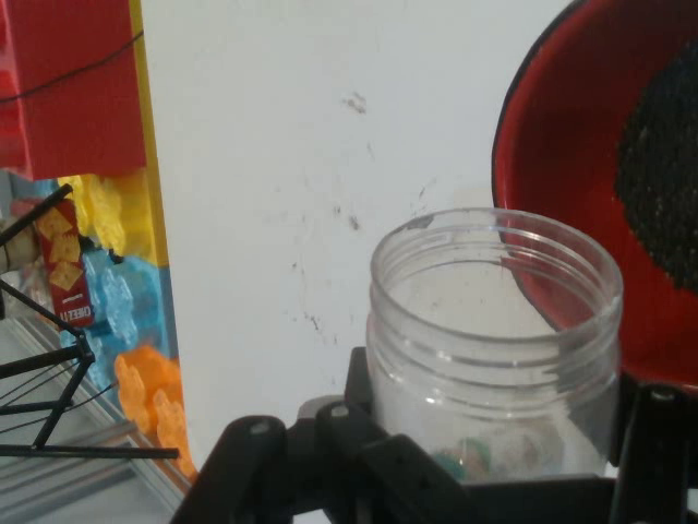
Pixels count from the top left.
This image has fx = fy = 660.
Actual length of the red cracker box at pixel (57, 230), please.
18.4 cm
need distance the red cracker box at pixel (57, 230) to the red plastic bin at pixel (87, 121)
27.3 cm
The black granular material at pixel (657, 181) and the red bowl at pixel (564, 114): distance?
4.6 cm
